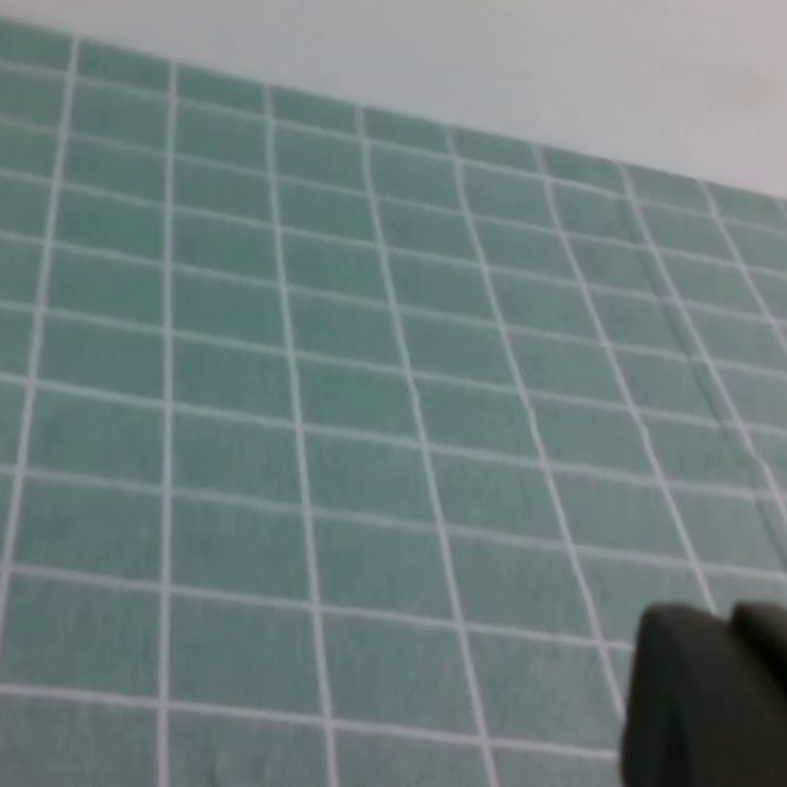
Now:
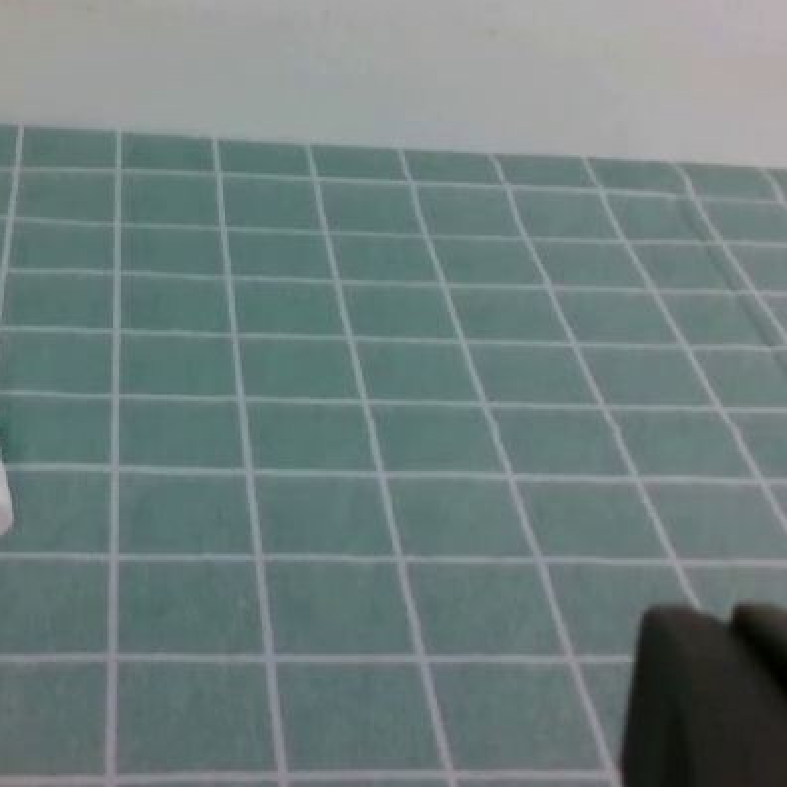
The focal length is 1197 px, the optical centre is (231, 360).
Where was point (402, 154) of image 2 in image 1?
[359, 109]
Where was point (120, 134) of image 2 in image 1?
[77, 39]
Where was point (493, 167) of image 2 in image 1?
[445, 138]
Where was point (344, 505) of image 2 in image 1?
[258, 449]
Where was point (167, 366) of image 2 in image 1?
[97, 285]
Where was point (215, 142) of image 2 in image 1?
[174, 64]
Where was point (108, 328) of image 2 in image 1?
[39, 238]
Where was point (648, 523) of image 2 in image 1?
[550, 507]
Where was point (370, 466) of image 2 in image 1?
[289, 415]
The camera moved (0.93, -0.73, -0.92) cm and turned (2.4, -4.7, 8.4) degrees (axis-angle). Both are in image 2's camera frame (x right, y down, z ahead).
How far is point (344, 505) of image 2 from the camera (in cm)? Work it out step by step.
In image 1: (258, 449)
Lens distortion: small
Without the rotation = (258, 449) rotated by (-2.4, 4.7, -8.4) degrees = (373, 488)
Parallax in x = 373 − 344 = 29 px
Pixels from centre = 373 − 231 = 142 px
Depth = (focal length × move right − pixels from centre × move ahead) ÷ parallax = (1197 × 0.93 − 142 × (-0.92)) ÷ 29 = (1113.21 − (-130.64)) ÷ 29 = 1243.85 ÷ 29 = 42.9 cm
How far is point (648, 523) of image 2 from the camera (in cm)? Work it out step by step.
In image 1: (550, 507)
Lens distortion: small
Without the rotation = (550, 507) rotated by (-2.4, 4.7, -8.4) degrees = (682, 505)
Parallax in x = 682 − 648 = 34 px
Pixels from centre = 682 − 231 = 451 px
Depth = (focal length × move right − pixels from centre × move ahead) ÷ parallax = (1197 × 0.93 − 451 × (-0.92)) ÷ 34 = (1113.21 − (-414.92)) ÷ 34 = 1528.13 ÷ 34 = 44.9 cm
